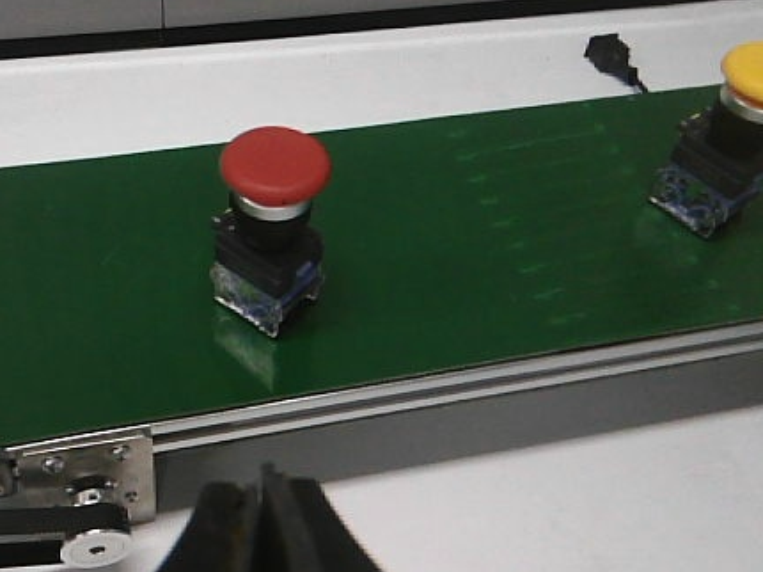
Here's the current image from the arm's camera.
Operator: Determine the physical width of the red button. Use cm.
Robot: 3.8
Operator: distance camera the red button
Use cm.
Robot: 29.6
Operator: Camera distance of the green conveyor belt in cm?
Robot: 35.2
